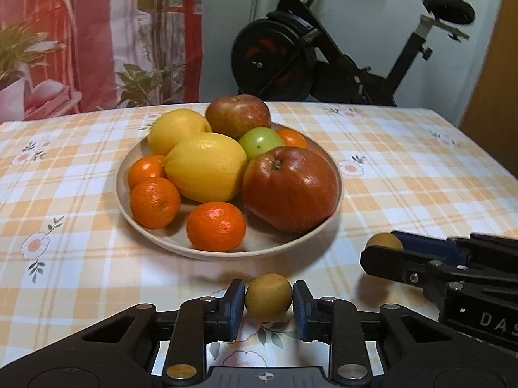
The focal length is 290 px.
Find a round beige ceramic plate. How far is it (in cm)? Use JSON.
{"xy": [263, 239], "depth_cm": 21.8}
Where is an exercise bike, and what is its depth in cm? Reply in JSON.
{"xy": [275, 65], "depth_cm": 121.7}
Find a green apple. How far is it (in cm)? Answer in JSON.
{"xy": [260, 140], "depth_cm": 23.8}
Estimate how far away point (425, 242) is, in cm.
17.2
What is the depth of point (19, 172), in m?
0.252
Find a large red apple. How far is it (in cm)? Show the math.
Location: (290, 187)
Edges: (243, 181), (337, 197)
Size in pixels = sqrt((337 - 243)^2 + (197 - 181)^2) = 95 px
Real size: about 6.8 cm
Depth = focal length * real size / size in pixels = 290 * 6.8 / 95 = 20.8 cm
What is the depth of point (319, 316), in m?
0.107
